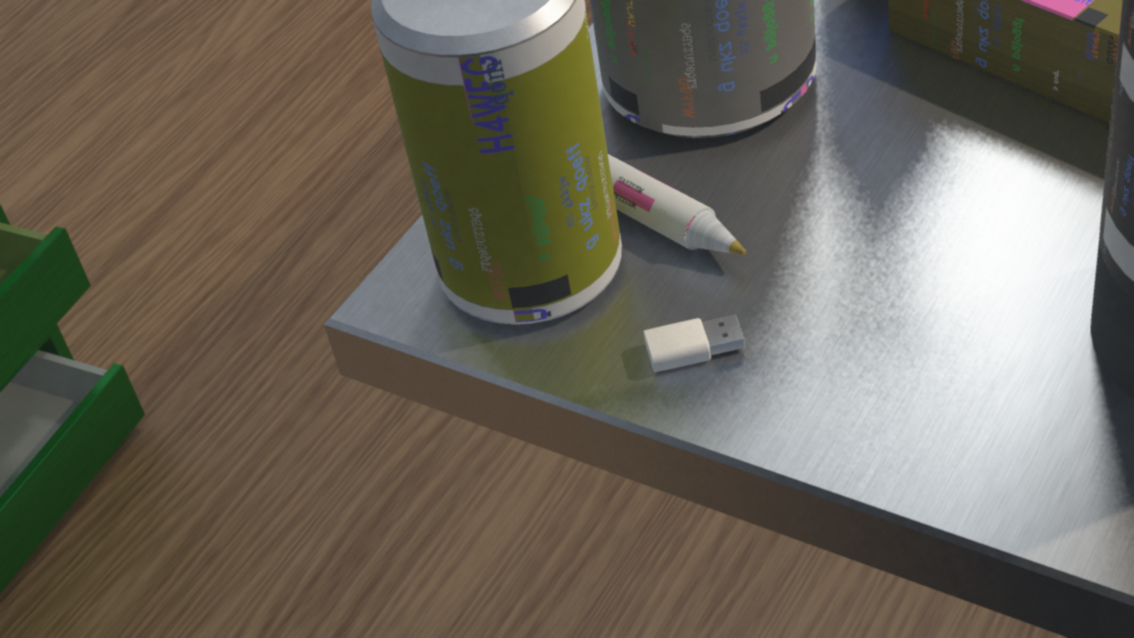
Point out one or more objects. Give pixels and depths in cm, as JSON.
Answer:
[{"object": "can", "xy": [505, 150], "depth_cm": 55.6}]

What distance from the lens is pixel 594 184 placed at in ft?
1.92

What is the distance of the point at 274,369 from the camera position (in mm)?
1882

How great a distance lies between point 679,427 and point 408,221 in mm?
1477

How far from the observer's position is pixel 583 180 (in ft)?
1.90

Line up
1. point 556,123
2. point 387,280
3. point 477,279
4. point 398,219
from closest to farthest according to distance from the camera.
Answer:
point 556,123, point 477,279, point 387,280, point 398,219

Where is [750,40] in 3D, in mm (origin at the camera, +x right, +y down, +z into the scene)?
(66, -100, 638)

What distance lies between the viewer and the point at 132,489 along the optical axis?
5.860 ft

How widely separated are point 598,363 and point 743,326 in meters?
0.05

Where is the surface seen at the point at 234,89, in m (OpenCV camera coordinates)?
(-0.422, -0.291, 2.255)

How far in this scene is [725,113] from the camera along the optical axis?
0.66 meters

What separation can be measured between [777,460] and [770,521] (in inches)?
0.94

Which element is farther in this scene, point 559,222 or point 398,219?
point 398,219

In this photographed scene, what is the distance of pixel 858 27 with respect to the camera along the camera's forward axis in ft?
2.33

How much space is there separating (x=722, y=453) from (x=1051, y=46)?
0.683 ft

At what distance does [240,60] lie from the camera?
229.9 centimetres

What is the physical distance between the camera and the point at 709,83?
648mm

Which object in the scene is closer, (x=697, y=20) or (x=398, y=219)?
(x=697, y=20)
